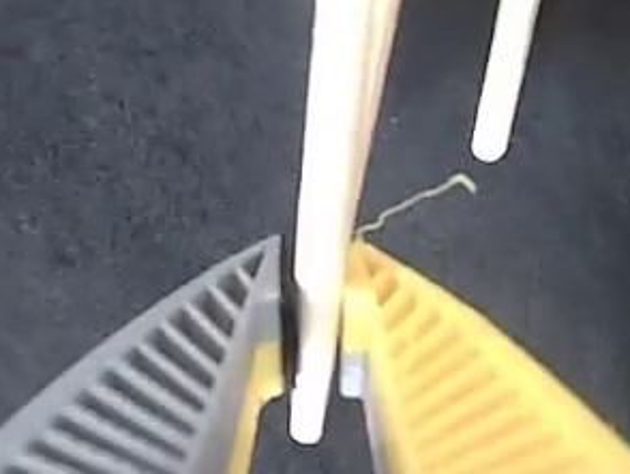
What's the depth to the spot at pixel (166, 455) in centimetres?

9.4 centimeters

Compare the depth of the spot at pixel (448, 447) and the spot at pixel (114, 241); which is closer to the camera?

The spot at pixel (448, 447)

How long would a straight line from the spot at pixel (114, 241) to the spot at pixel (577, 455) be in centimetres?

11.2 centimeters

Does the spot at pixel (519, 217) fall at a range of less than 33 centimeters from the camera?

Yes

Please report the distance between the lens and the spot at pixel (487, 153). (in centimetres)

16.0 centimeters

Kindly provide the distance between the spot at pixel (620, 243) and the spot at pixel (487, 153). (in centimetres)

2.6 centimeters

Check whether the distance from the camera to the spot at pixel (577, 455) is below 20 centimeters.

Yes

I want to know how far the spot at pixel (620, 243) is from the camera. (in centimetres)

16.1 centimeters

